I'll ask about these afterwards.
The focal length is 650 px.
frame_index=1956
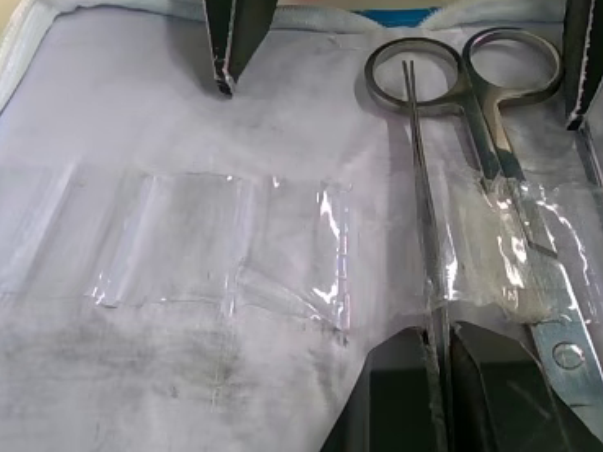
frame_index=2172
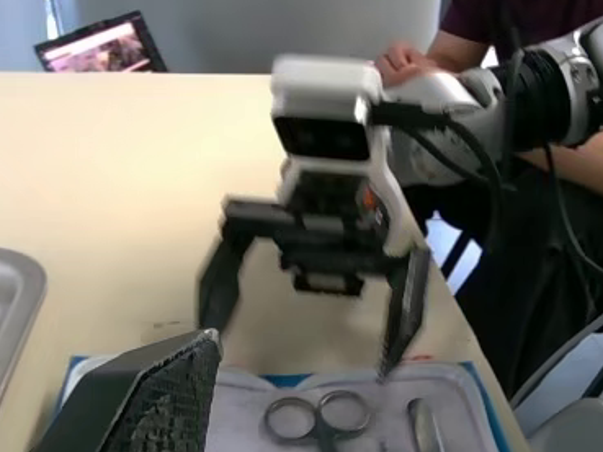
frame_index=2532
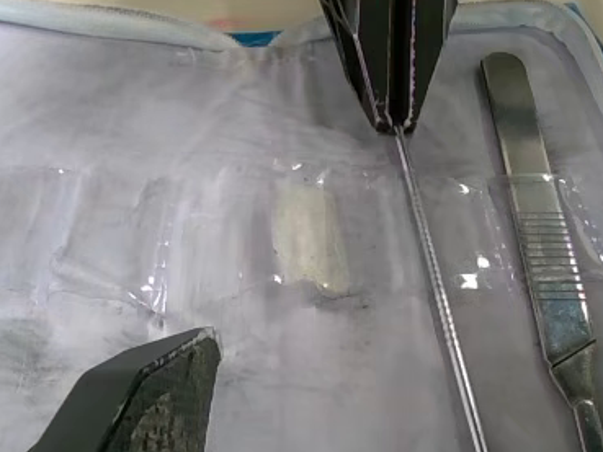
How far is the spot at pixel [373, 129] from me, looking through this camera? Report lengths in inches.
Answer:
5.6 inches
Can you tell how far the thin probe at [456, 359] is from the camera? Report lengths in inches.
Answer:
4.1 inches
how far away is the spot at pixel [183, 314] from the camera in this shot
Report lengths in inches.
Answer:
4.5 inches
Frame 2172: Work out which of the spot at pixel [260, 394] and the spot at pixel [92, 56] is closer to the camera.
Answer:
The spot at pixel [260, 394]
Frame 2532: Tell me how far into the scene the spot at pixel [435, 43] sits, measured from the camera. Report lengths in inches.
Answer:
5.1 inches
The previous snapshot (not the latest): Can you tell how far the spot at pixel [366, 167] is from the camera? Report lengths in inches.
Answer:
11.8 inches
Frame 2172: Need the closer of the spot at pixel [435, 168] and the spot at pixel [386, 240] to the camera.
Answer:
The spot at pixel [386, 240]
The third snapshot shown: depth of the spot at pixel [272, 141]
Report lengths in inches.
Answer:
5.7 inches
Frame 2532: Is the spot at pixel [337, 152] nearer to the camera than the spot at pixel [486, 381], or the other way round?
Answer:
The spot at pixel [486, 381]
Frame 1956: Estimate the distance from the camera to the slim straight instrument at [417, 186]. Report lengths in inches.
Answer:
5.0 inches
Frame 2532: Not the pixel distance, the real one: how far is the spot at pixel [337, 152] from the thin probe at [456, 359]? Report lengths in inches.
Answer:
2.2 inches
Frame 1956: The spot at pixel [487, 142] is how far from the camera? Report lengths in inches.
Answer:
5.2 inches
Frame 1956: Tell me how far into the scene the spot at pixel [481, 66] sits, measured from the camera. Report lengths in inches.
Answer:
5.9 inches
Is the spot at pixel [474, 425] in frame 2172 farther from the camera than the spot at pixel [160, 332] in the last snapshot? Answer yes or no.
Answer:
Yes
